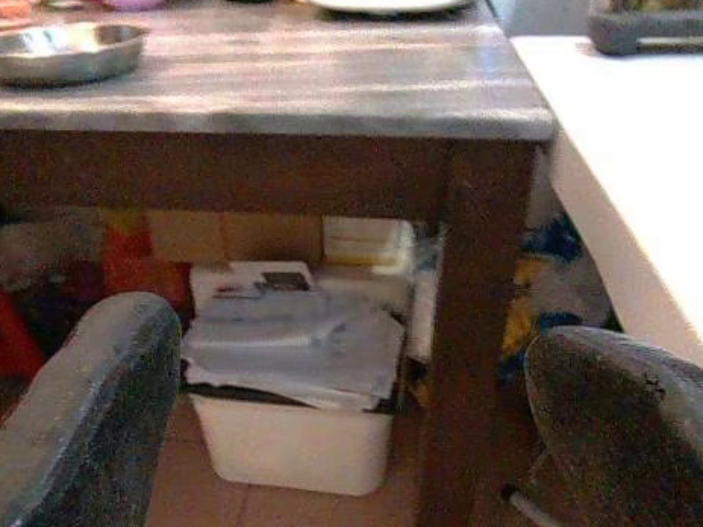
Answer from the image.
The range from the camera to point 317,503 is 96 cm.
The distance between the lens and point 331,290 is 101 cm.
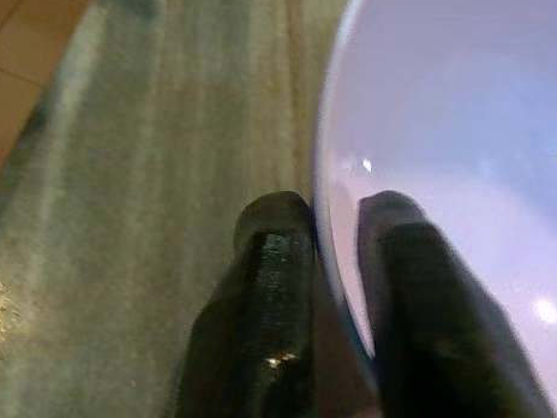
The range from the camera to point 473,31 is 12 cm.
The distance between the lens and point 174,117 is 15 cm.
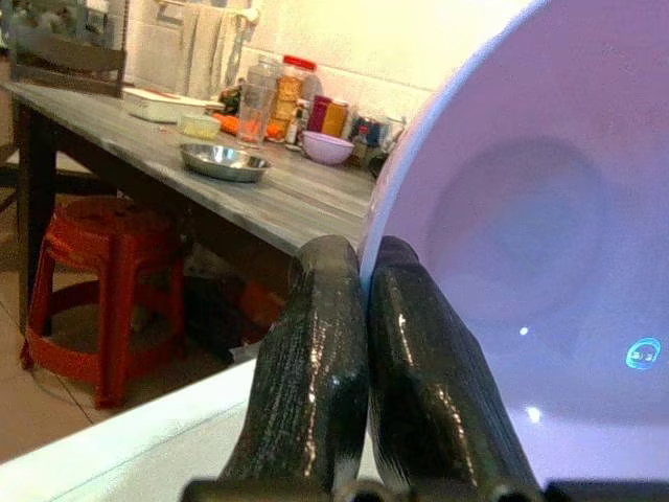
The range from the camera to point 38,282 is 101 cm.
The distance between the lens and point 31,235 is 109 cm.
